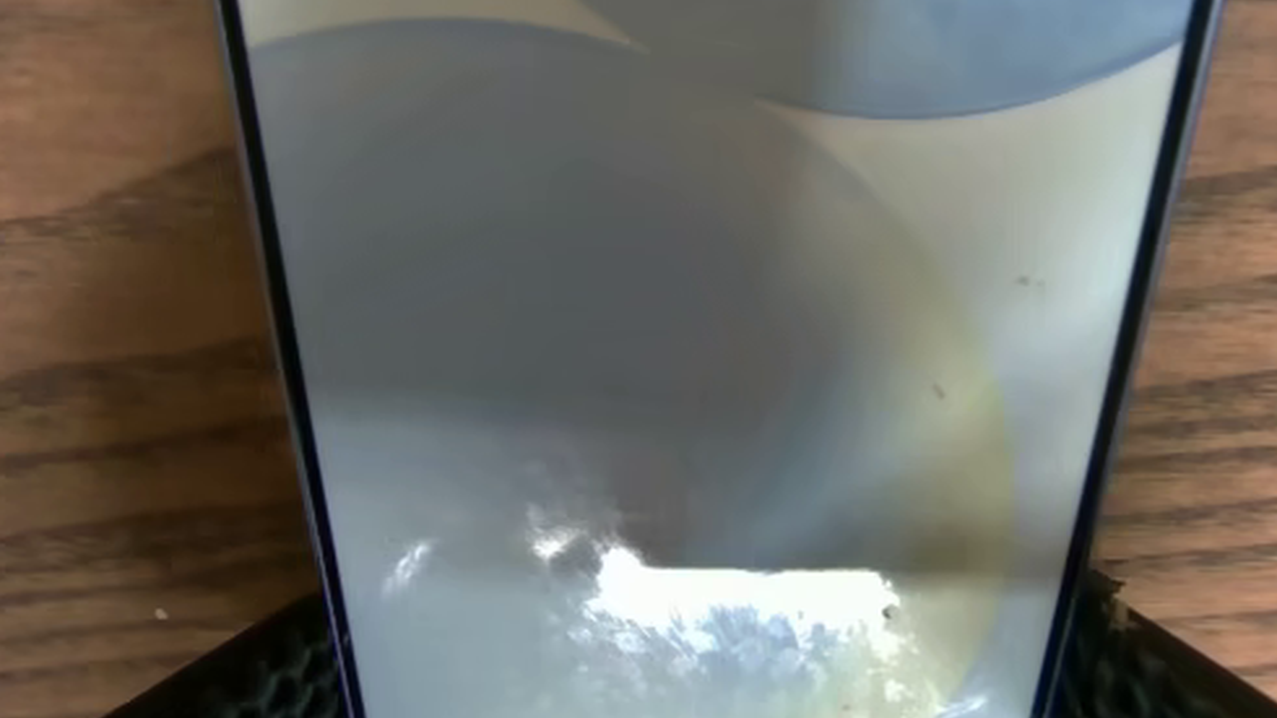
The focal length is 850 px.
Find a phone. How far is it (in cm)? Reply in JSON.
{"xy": [713, 133], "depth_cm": 6.7}
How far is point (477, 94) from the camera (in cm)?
6.6
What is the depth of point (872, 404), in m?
0.077
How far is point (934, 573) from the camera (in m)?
0.084
